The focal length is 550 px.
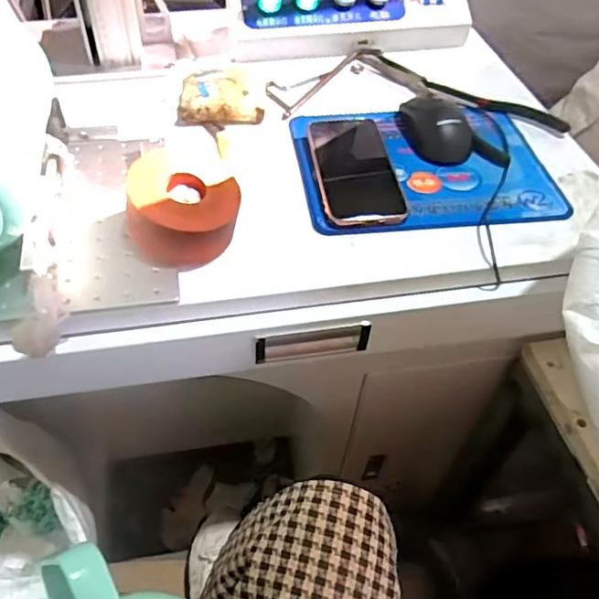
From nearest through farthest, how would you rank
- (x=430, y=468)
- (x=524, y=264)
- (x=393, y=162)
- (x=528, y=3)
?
(x=524, y=264), (x=393, y=162), (x=430, y=468), (x=528, y=3)

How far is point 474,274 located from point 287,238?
173 mm

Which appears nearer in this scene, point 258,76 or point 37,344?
point 37,344

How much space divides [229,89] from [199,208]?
0.236m

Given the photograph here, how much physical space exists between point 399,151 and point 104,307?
1.171 feet

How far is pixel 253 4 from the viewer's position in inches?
29.34

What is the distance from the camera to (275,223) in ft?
1.757

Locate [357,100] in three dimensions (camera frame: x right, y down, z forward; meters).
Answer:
(0.067, -0.235, 0.681)

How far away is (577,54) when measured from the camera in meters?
1.094

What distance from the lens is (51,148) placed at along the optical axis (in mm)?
546

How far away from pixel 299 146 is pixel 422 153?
0.436 ft

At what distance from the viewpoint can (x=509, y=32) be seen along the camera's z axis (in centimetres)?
114.8

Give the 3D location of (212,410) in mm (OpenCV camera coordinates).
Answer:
(-175, 223, 1087)

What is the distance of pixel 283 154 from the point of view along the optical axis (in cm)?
61.6

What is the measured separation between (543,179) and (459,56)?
28.0 cm

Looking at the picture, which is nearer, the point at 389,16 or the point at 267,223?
the point at 267,223

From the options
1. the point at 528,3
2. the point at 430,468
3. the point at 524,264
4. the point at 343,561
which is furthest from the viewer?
the point at 528,3

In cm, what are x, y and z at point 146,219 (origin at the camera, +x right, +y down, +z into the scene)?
(-12.7, -6.6, 45.7)

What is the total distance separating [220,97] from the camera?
639 millimetres

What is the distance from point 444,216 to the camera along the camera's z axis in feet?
1.814

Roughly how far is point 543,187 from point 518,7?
0.702 metres

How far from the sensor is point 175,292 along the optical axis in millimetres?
467

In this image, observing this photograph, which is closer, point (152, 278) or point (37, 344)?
point (37, 344)
